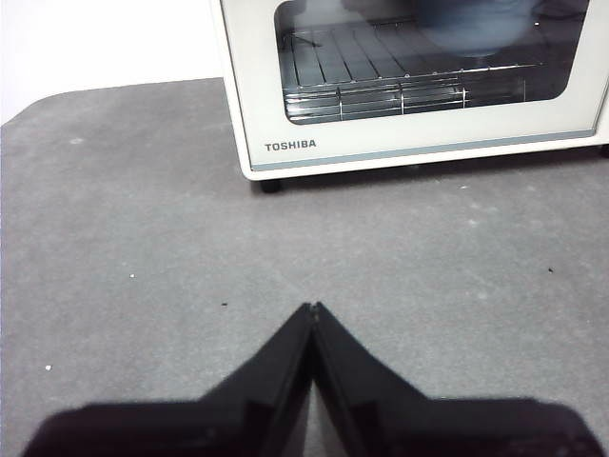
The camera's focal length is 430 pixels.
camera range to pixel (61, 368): 9.8 inches
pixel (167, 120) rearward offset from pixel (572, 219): 8.5 inches
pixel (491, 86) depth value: 13.3 inches
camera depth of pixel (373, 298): 10.8 inches
